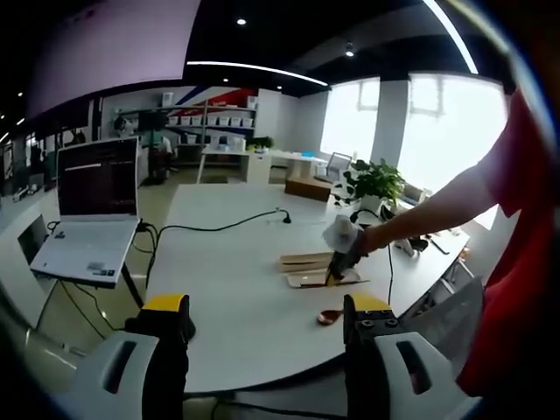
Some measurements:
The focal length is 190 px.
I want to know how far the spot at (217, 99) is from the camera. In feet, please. About 16.3 ft.
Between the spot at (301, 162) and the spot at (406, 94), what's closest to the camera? The spot at (406, 94).
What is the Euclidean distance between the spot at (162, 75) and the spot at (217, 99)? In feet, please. About 19.4 ft.
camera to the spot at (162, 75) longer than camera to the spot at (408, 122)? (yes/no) No.
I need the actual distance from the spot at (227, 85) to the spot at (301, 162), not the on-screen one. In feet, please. About 12.5 ft.
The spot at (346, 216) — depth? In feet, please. About 1.2 ft.
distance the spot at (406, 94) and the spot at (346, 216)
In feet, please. About 11.0 ft.
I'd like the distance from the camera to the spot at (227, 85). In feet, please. About 16.0 ft.
